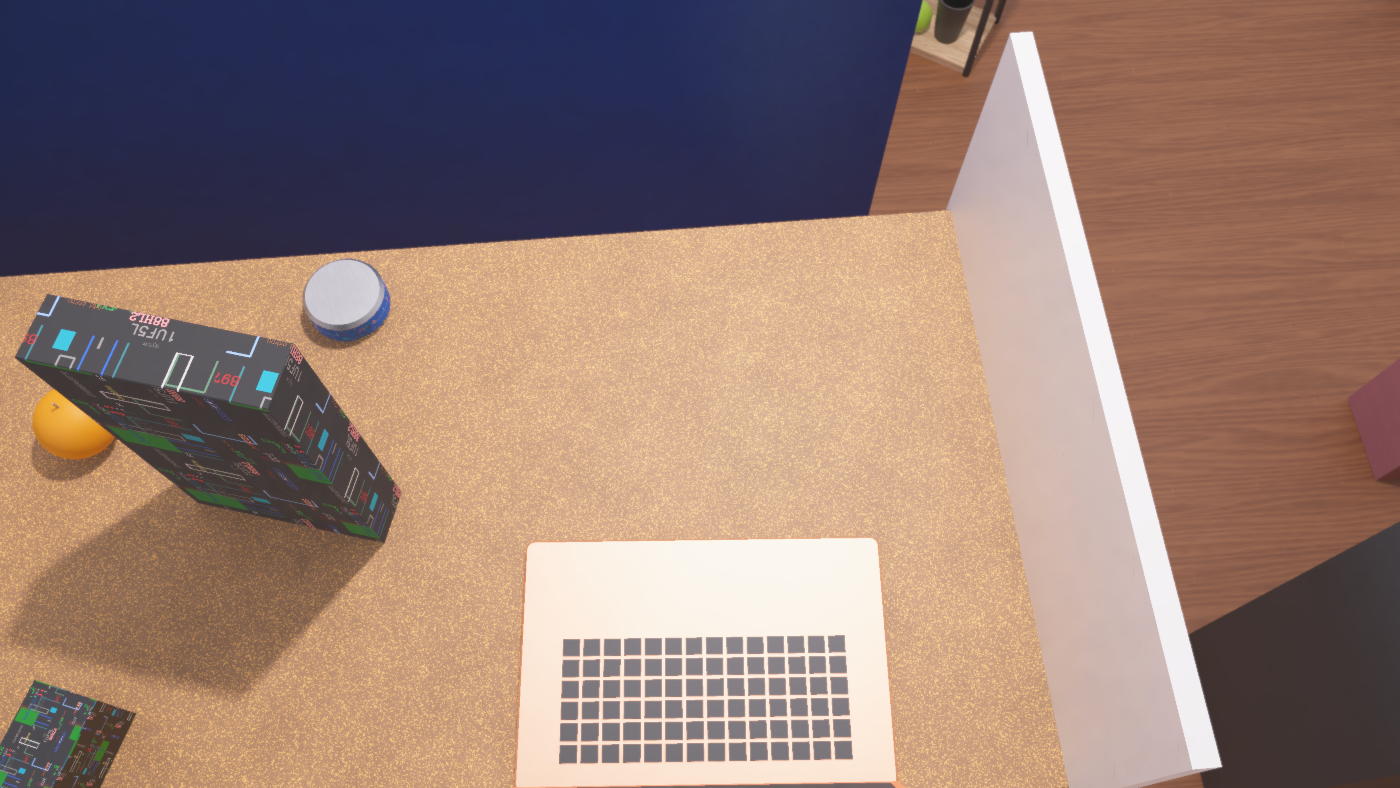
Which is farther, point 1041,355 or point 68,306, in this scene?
point 1041,355

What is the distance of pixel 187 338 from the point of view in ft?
2.717

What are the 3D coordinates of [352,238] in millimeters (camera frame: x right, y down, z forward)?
(-542, -242, 1773)

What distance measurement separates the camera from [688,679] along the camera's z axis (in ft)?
3.430

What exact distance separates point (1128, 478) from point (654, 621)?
17.68 inches

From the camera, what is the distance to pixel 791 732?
1.027 metres

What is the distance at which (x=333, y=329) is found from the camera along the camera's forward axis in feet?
3.839

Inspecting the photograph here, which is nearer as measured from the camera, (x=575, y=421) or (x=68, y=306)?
(x=68, y=306)

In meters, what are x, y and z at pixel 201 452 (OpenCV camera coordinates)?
(-0.416, 0.049, 0.949)

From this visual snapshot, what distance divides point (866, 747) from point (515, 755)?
1.041 ft

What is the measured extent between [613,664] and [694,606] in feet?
0.303

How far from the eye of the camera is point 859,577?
1086 millimetres

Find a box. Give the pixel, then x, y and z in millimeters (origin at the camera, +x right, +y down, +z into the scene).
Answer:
(215, 414), at (-359, 15, 843)

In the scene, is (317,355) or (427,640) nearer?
(427,640)

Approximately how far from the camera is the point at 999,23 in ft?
7.881

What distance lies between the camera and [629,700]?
1.039 m

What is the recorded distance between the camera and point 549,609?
1.072 metres

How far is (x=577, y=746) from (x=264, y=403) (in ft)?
1.400
